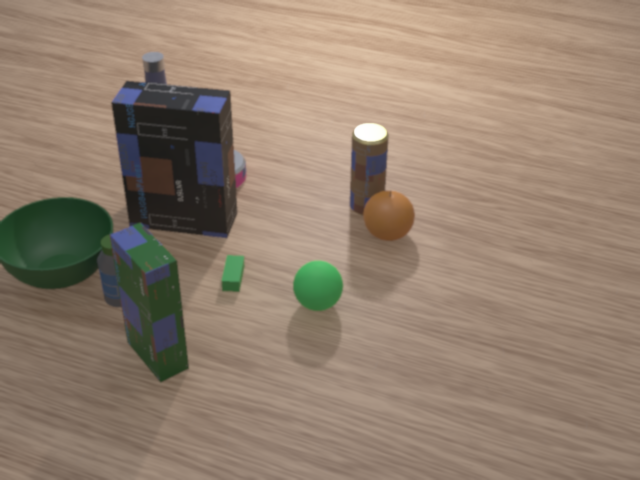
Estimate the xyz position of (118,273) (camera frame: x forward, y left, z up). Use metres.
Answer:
(1.129, 0.240, -0.040)

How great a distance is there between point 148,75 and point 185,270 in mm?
279

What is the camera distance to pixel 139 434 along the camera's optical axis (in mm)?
1093

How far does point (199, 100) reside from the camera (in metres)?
1.273

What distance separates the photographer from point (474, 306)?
126.9 centimetres

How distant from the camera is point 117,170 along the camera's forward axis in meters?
1.515

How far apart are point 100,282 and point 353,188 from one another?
1.279 ft

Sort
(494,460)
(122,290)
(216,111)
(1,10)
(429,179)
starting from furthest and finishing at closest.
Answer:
1. (1,10)
2. (429,179)
3. (216,111)
4. (122,290)
5. (494,460)

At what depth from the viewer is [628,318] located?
125.3 centimetres

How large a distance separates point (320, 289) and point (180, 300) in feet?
0.652

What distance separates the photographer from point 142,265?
3.469ft

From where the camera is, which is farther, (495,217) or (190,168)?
(495,217)

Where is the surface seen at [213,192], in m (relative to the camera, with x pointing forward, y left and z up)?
(1.332, 0.150, 0.067)

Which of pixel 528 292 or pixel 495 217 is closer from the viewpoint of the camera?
pixel 528 292

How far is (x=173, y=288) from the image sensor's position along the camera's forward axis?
42.73 inches

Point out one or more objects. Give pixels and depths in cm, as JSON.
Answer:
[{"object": "bowl", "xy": [54, 241], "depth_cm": 135.0}, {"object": "block", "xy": [233, 273], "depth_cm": 129.0}]

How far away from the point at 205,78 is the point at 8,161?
1.328 ft

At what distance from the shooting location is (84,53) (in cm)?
182.7
